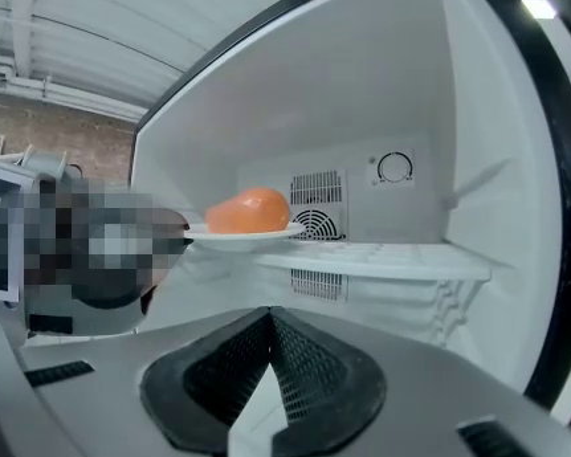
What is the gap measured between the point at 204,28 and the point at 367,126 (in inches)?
85.15

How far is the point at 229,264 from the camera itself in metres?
0.385

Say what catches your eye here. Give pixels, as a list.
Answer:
- plate (243, 240)
- shelf (400, 260)

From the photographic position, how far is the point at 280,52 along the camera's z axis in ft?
0.368

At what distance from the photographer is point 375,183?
0.834 ft

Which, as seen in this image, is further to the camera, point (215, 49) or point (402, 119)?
point (402, 119)

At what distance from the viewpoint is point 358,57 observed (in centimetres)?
11.3

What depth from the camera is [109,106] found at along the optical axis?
1.627 m

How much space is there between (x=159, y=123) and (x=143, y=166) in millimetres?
77

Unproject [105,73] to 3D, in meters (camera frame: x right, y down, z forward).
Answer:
(-2.187, -1.860, 1.443)

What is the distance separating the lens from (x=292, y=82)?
14.7 centimetres

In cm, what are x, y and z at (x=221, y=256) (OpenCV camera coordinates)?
(-12.1, 5.4, 36.9)

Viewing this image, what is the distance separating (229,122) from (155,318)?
1.001 feet

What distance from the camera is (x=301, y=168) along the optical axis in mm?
314

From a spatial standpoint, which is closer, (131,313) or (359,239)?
(131,313)

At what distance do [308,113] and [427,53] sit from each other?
0.419 feet

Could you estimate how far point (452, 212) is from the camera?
0.148 meters

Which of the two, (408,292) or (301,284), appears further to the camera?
(301,284)
